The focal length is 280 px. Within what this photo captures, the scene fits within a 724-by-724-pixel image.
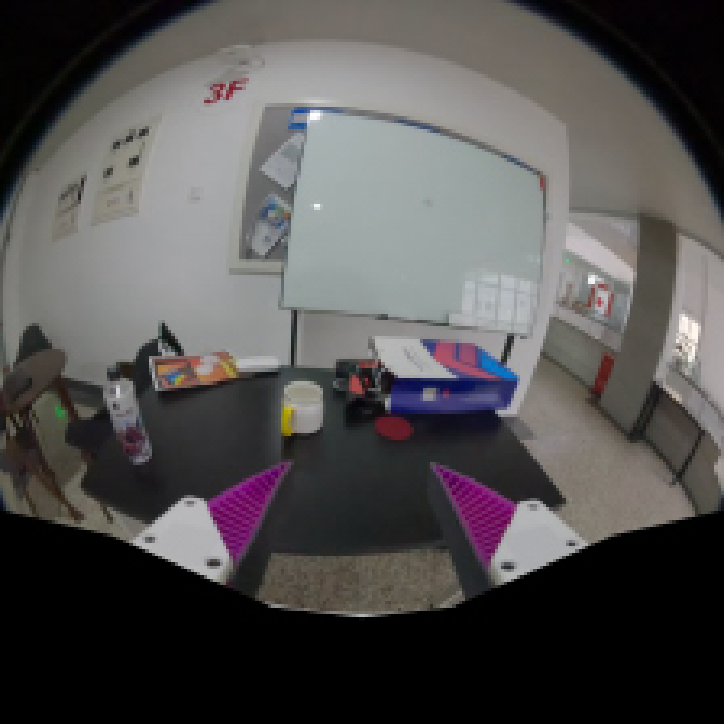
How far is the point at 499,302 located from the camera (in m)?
1.191

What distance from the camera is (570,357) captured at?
3.786 meters

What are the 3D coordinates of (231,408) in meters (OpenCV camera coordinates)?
(-0.310, 0.113, 0.611)

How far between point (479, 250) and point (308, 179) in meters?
0.784

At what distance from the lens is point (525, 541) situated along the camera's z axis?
0.228 ft

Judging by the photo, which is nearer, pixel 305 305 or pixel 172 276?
pixel 305 305

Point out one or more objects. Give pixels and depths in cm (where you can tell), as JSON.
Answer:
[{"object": "clear water bottle", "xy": [127, 415]}, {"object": "yellow cup", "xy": [305, 408], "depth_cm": 55.1}, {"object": "chair", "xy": [40, 389]}, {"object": "whiteboard", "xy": [405, 221], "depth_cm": 103.3}, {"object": "dark table", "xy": [357, 479], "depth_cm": 48.3}]

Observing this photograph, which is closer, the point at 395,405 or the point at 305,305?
the point at 395,405

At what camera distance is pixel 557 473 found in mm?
1584

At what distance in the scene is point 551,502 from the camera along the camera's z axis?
1.444 feet

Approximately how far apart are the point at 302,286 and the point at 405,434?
2.340 ft

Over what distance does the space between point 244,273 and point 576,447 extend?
9.542 feet

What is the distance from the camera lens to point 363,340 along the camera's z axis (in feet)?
5.354

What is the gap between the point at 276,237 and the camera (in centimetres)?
133.5

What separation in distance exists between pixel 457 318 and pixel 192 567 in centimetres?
123.1

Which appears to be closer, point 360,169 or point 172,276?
point 360,169

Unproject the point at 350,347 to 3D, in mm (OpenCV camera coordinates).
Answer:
(-68, -79, 1638)

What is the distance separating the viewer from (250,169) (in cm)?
114.7
